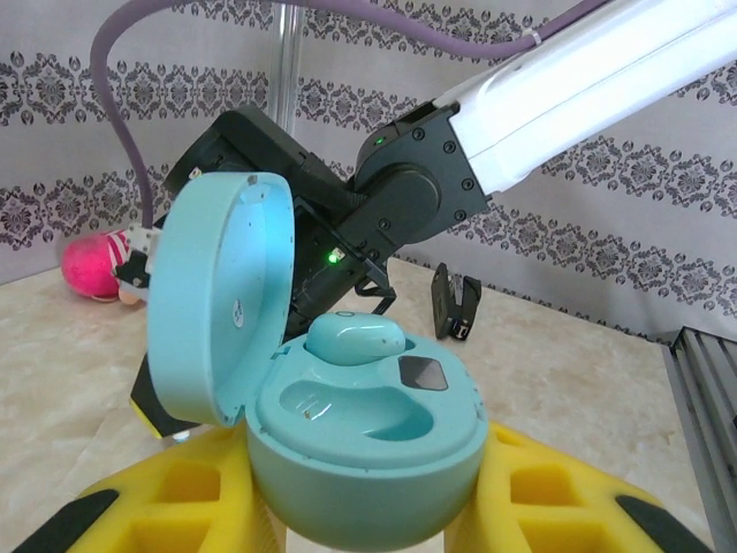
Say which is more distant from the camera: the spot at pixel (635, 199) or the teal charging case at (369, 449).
the spot at pixel (635, 199)
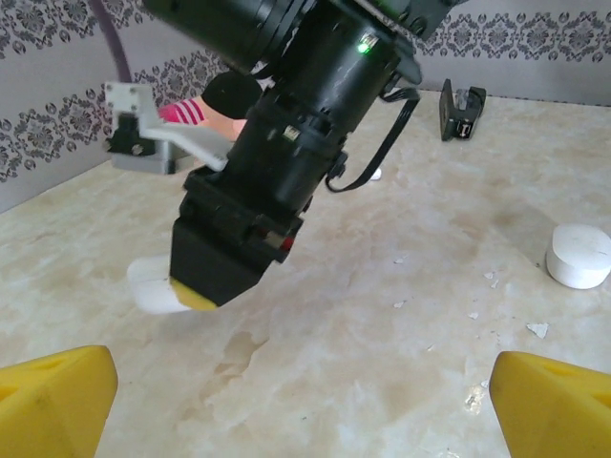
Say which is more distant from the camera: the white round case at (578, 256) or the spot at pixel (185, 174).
the spot at pixel (185, 174)
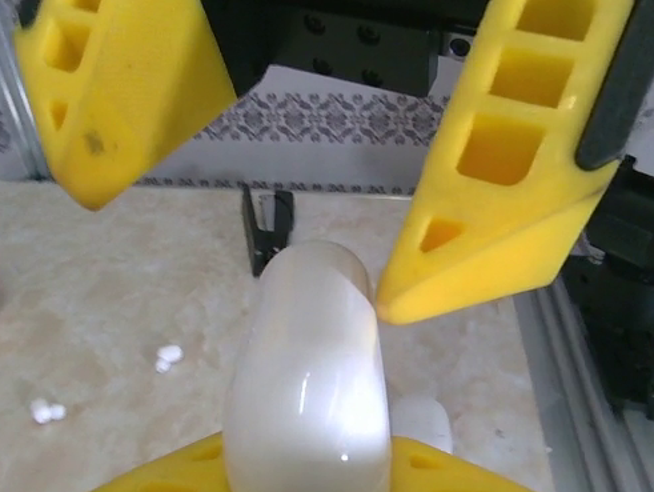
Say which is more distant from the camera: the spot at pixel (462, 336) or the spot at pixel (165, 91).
the spot at pixel (462, 336)
